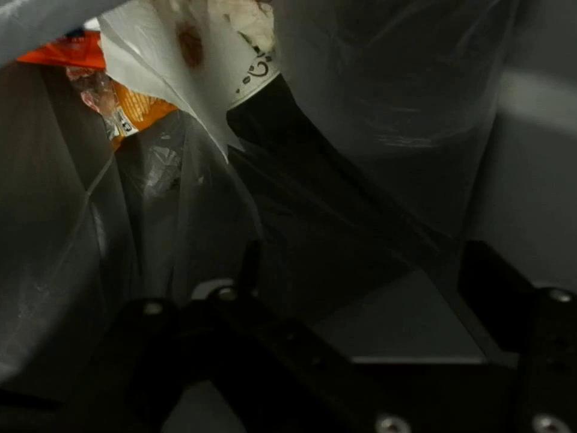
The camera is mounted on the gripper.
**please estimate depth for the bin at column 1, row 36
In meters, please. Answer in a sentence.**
Looking through the camera, the bin at column 1, row 36 is about 0.145 meters away.

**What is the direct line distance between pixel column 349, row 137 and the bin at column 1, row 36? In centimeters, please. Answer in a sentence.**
In the real scene, pixel column 349, row 137 and the bin at column 1, row 36 are separated by 23.9 centimeters, point to point.

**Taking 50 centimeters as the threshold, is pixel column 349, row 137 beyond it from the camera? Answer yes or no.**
No

